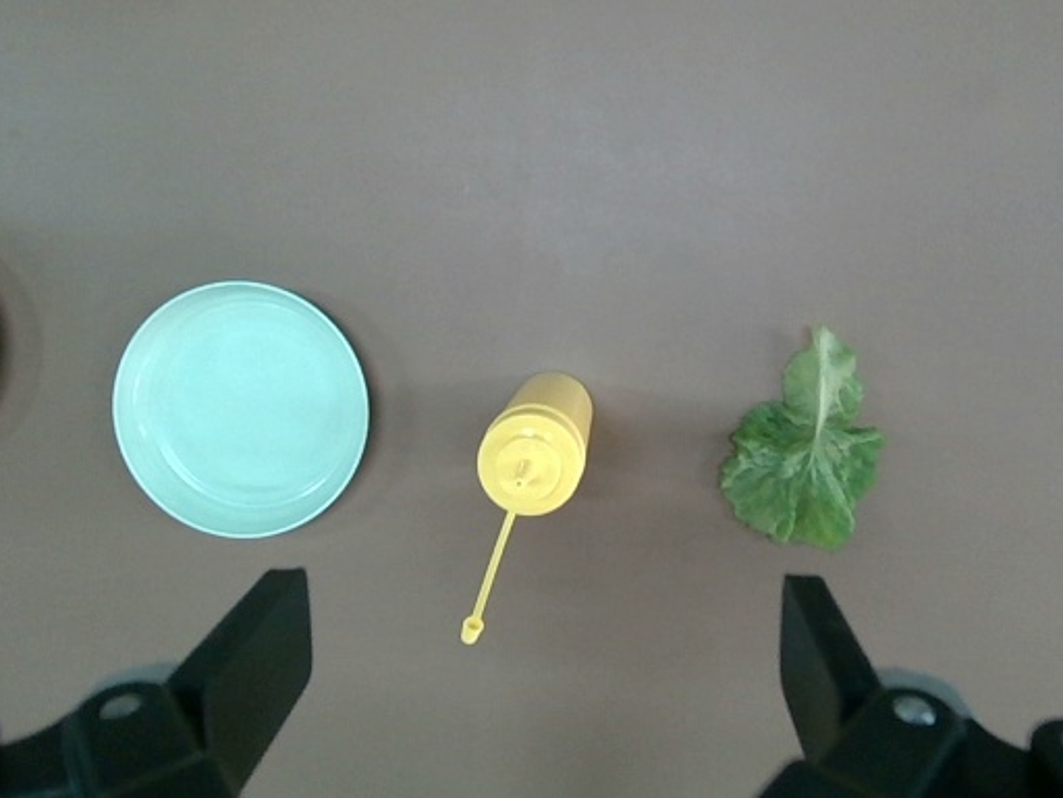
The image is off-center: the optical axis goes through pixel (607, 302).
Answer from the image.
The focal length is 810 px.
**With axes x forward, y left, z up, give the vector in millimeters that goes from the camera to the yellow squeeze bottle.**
(461, 42, -82)

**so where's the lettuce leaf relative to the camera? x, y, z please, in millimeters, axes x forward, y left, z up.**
(614, -146, -128)

